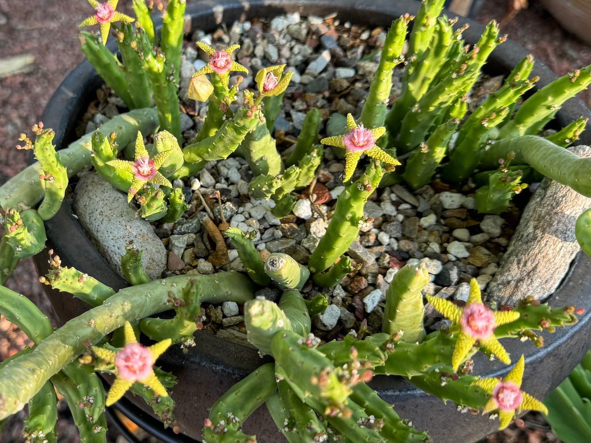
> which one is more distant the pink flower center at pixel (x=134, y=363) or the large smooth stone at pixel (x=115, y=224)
the large smooth stone
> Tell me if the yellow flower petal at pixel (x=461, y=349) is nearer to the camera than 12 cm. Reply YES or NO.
NO
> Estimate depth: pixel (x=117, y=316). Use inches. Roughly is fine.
13 in
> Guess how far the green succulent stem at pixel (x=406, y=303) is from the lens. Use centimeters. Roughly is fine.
33 cm
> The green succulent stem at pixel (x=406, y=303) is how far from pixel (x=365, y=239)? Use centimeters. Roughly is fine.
10 cm
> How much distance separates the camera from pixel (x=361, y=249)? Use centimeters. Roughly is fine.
42 cm
